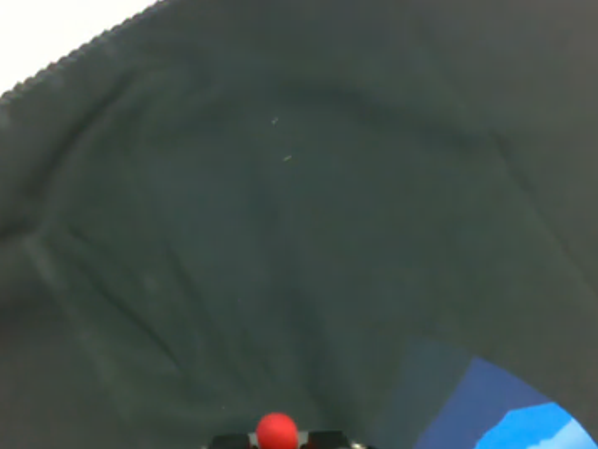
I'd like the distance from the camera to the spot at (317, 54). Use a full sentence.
In this image, the depth of the spot at (317, 54) is roughly 494 mm.
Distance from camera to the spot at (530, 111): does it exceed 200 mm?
Yep.
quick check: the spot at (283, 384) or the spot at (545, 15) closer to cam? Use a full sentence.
The spot at (283, 384) and the spot at (545, 15) differ in depth, and the closer of them is the spot at (283, 384).
